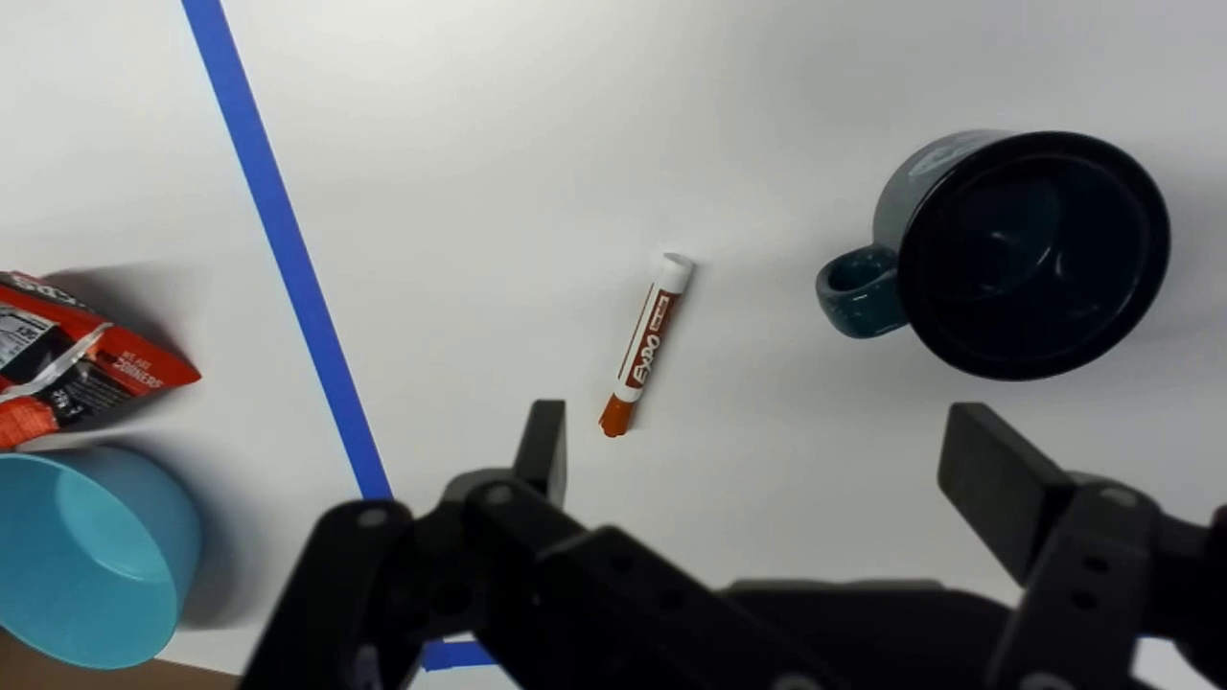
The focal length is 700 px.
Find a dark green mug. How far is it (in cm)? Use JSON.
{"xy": [1011, 262], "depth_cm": 35.7}
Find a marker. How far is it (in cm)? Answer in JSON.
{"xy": [675, 271], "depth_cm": 39.4}
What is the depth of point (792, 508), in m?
0.45
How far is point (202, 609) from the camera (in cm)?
57.5
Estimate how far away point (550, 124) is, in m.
0.39
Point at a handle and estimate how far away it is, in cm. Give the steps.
Position in the image: (858, 310)
Edge pixels: (818, 299), (896, 287)
Size in the image = sqrt((896 - 818)^2 + (299 - 287)^2) = 79 px
Physical size ≈ 3.7 cm
Depth = focal length * physical size / size in the image = 700 * 3.7 / 79 = 32.8 cm
